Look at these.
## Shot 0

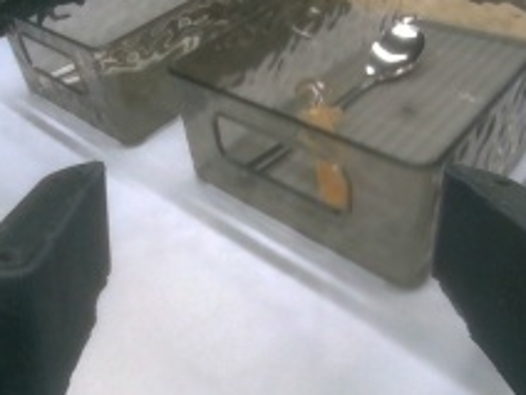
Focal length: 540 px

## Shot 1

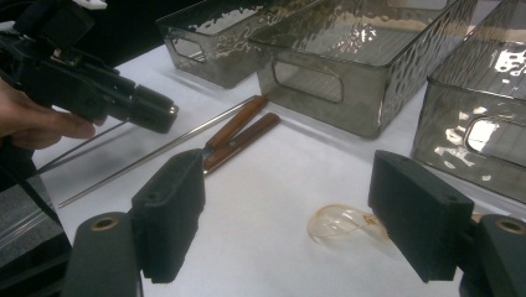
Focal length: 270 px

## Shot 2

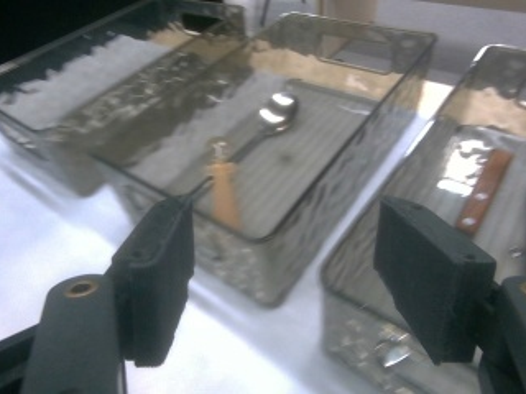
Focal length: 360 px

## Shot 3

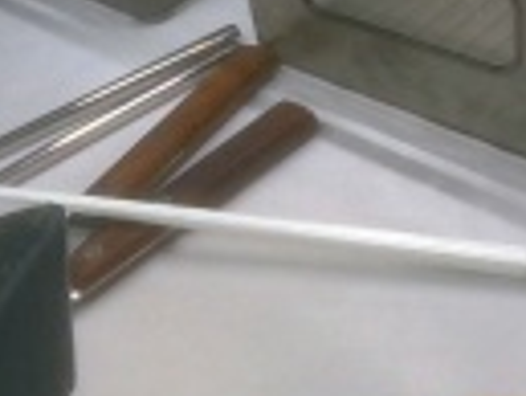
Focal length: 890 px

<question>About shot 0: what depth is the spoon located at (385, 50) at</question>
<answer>37.7 cm.</answer>
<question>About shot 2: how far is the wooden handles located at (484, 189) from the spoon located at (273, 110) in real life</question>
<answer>18.9 cm.</answer>
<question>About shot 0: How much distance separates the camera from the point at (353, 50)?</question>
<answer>42.0 cm.</answer>
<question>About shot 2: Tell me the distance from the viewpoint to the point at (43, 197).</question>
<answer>32.6 cm.</answer>
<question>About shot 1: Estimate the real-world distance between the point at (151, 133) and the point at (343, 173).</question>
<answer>22.6 cm.</answer>
